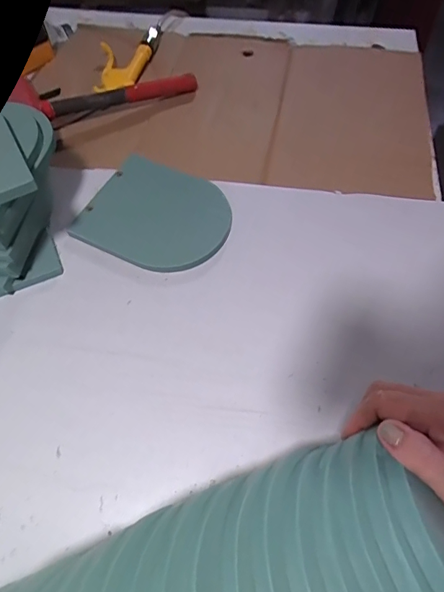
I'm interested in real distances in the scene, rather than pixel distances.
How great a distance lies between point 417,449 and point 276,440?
15.0 centimetres

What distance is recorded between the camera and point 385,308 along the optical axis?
43.8 centimetres

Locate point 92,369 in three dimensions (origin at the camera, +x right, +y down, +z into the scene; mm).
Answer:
(-129, 73, 397)

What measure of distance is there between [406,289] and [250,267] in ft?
0.585

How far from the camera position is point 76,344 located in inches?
16.19

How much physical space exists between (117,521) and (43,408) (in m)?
0.125

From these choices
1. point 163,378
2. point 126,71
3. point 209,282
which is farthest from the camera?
point 126,71

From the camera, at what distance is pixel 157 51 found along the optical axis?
2.302 feet

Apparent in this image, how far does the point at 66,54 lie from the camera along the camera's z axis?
724 mm

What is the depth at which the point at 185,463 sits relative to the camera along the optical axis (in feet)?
1.159

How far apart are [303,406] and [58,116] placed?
1.721 ft

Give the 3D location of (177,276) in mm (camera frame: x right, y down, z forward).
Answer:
(-51, -22, 453)

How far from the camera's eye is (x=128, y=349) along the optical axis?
0.409 metres

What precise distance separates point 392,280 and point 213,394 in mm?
247

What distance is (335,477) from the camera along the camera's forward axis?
0.243 meters

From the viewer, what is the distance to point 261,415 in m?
0.370

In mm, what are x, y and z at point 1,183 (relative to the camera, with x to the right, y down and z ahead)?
(-198, -101, 358)

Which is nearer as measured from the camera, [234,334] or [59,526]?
[59,526]

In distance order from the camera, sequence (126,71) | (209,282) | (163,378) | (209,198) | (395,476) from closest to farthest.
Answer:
(395,476) < (163,378) < (209,282) < (209,198) < (126,71)

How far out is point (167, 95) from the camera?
63.5 cm

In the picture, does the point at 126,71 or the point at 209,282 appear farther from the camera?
the point at 126,71

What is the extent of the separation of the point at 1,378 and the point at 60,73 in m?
0.549

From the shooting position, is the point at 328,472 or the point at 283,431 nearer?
the point at 328,472
